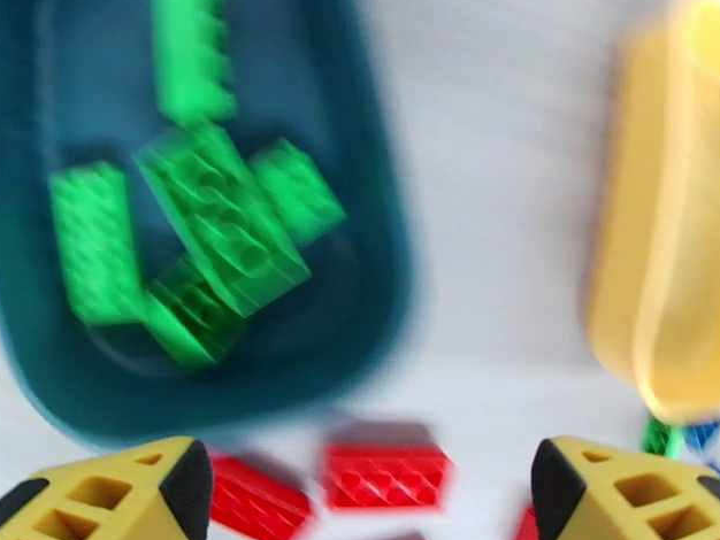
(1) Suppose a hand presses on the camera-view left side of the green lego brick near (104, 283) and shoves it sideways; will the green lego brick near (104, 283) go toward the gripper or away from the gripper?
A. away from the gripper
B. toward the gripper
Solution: B
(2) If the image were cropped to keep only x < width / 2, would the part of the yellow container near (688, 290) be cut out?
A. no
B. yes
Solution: B
